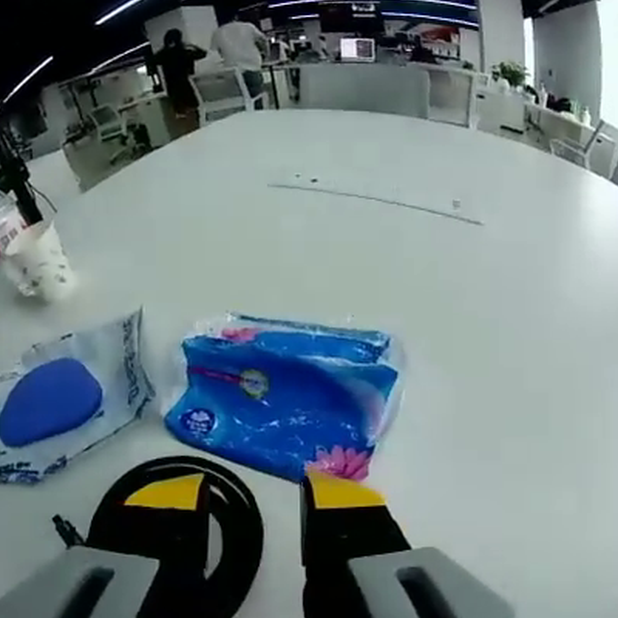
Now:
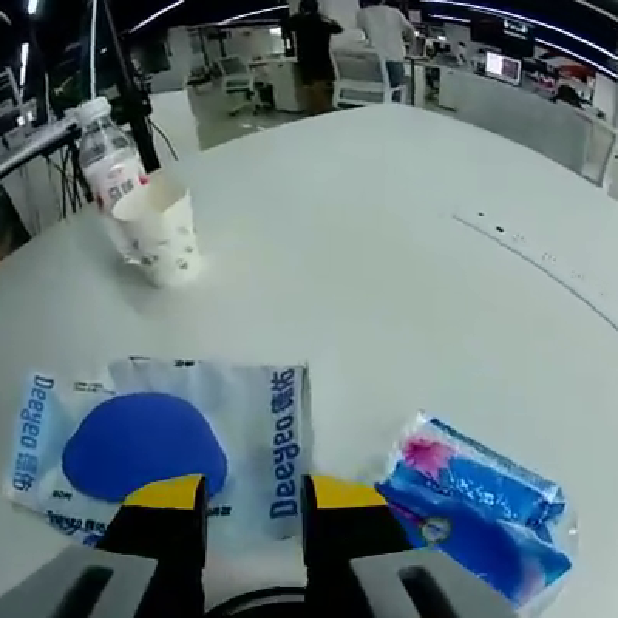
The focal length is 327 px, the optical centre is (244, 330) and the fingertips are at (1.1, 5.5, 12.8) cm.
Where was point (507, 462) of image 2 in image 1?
[320, 327]
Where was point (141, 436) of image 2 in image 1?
[46, 392]
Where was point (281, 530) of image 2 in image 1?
[136, 410]
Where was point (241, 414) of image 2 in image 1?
[107, 354]
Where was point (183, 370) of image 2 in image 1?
[66, 341]
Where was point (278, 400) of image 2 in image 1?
[127, 336]
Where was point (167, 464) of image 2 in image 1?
[65, 403]
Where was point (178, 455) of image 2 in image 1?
[70, 394]
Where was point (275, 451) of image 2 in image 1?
[126, 364]
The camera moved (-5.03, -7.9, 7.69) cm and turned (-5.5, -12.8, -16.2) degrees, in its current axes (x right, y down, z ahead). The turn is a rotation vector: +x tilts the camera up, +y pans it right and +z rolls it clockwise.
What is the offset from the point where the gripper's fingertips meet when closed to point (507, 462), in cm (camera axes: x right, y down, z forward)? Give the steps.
Same point in image 1: (320, 327)
Lens distortion: too large to triangulate
Depth ≈ 13.5 cm
Right of the camera ≈ 15.6 cm
Down from the camera ≈ 7.9 cm
Offset = (right, down, depth) − fingertips = (15.6, 7.9, 13.5) − (1.1, 5.5, 12.8) = (14.5, 2.4, 0.7) cm
Is that point where the fingertips would close? no
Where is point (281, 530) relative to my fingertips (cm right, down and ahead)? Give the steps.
Same point in image 1: (136, 410)
Lens distortion: too large to triangulate
Depth ≈ 13.4 cm
Right of the camera ≈ 1.8 cm
Down from the camera ≈ 9.5 cm
Offset = (right, down, depth) − fingertips = (1.8, 9.5, 13.4) − (1.1, 5.5, 12.8) = (0.7, 4.0, 0.6) cm
Is that point where the fingertips would close? no
